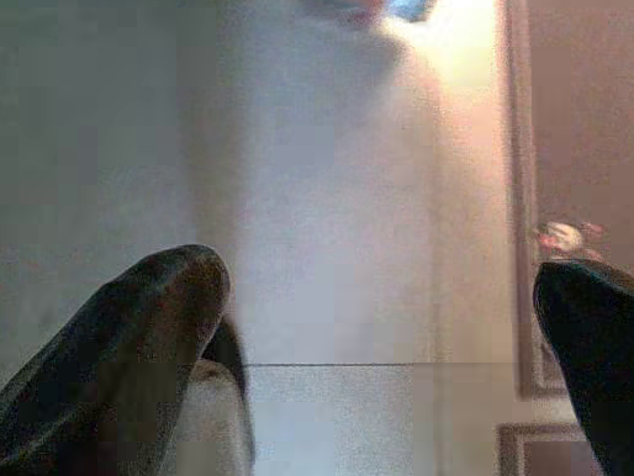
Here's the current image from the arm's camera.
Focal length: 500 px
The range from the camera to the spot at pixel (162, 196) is 61.0 cm.
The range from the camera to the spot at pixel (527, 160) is 64.7 cm.
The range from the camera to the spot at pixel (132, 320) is 7.0 cm.
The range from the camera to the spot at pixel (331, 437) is 61.3 cm.
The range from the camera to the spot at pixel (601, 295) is 7.9 cm.
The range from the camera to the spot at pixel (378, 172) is 63.5 cm.
